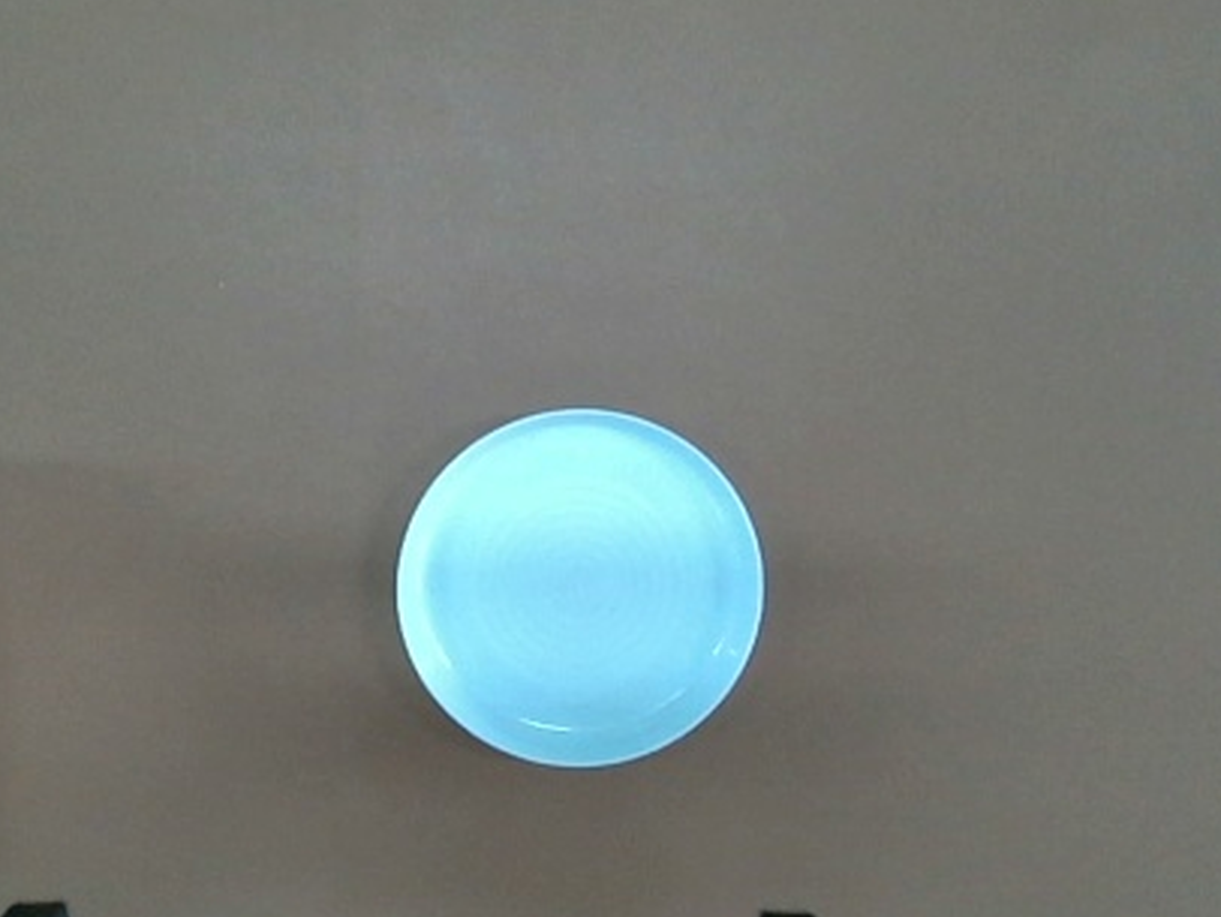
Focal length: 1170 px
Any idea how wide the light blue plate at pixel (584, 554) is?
Around 18.4 cm.
